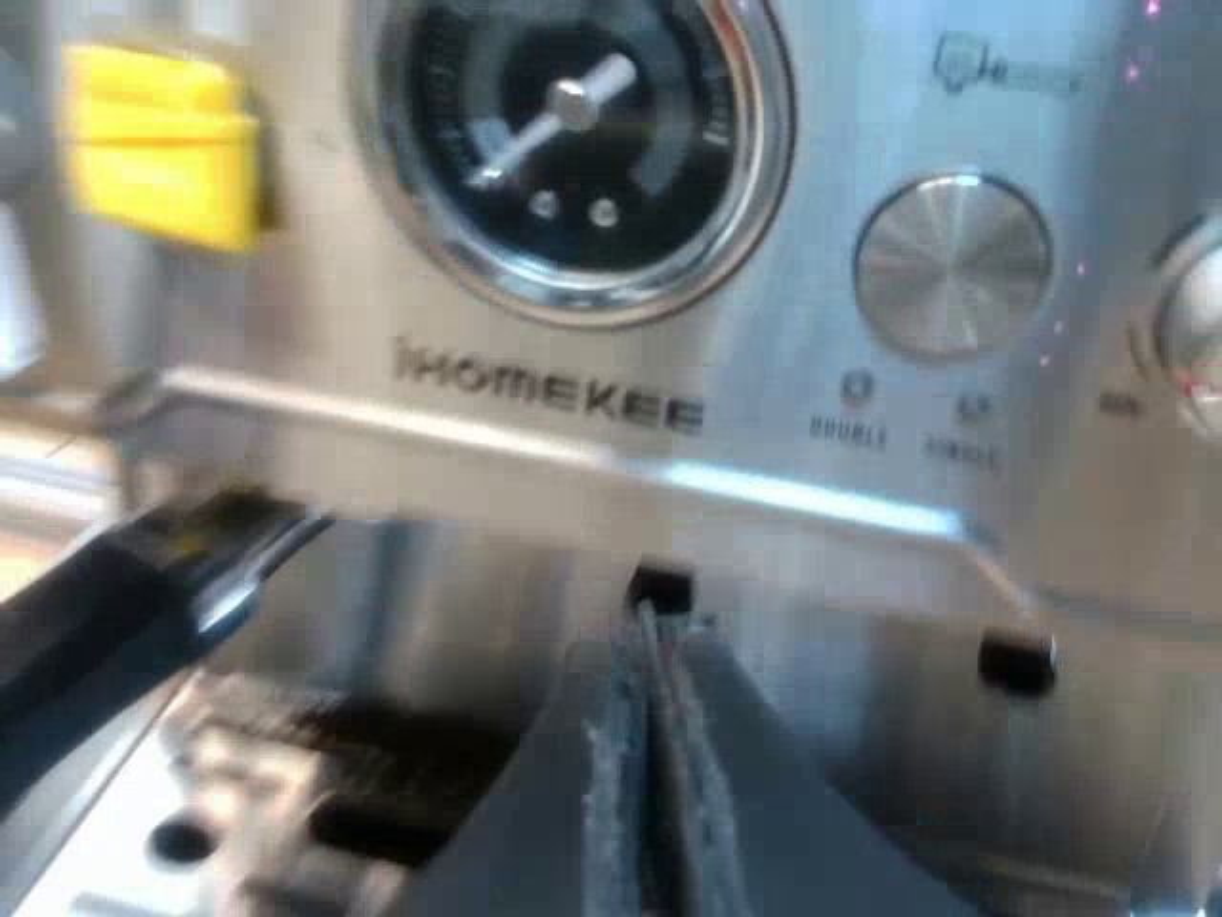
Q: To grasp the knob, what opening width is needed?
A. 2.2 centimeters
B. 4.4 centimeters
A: A
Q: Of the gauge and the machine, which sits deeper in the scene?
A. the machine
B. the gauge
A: A
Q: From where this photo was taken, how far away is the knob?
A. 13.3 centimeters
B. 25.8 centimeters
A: A
